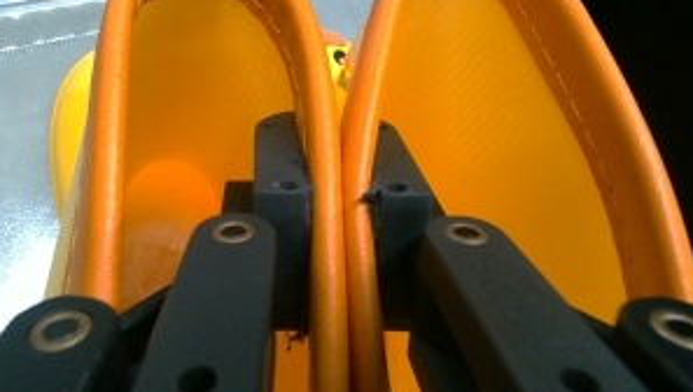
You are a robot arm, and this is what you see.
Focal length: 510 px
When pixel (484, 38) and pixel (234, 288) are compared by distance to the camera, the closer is pixel (234, 288).
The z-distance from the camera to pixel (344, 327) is 3.2 in.
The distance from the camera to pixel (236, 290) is 2.5 in.
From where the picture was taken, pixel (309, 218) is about 3.4 in away.
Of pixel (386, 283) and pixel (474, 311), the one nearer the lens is pixel (474, 311).
